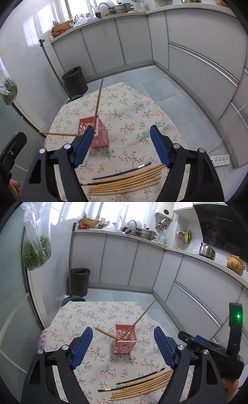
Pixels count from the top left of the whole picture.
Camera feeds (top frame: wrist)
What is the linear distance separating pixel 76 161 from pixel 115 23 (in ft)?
3.986

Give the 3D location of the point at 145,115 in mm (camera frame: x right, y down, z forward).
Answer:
(94, 50, 385)

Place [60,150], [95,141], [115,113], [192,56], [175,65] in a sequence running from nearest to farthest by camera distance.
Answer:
[60,150], [95,141], [115,113], [192,56], [175,65]

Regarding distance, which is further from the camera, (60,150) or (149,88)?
(149,88)

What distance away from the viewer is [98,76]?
4.093ft

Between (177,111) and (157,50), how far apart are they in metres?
0.790

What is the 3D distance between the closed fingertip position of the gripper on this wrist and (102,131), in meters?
0.197

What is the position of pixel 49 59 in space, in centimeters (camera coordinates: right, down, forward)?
(-80.5, -48.4, 75.4)

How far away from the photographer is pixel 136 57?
3.811 ft

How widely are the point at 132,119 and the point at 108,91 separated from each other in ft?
0.757

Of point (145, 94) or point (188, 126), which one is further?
point (145, 94)

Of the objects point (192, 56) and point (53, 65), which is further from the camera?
point (53, 65)

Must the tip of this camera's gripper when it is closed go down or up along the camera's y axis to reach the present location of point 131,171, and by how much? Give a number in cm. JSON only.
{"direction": "down", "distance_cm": 17.5}

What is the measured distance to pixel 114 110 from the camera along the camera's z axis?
0.426m

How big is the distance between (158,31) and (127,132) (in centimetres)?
104.8

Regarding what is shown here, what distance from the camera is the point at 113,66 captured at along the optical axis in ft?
3.937

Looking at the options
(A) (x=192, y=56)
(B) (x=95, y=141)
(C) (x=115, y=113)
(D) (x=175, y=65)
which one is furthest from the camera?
(D) (x=175, y=65)

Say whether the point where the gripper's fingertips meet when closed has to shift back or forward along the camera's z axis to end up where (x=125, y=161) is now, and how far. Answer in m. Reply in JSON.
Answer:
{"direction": "forward", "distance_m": 0.138}

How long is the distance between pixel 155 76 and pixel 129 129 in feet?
2.926

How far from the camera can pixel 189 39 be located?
17.51 inches

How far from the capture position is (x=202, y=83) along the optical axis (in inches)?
19.81

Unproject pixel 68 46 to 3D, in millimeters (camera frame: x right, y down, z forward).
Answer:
(-653, -675, 868)

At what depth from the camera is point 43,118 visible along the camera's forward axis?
556 mm

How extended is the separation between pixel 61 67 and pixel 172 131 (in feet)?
4.342

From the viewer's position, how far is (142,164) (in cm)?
24.6

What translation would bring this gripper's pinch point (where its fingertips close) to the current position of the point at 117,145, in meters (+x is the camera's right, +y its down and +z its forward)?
(-0.018, 0.114, 0.186)

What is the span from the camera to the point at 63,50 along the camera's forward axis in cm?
88.0
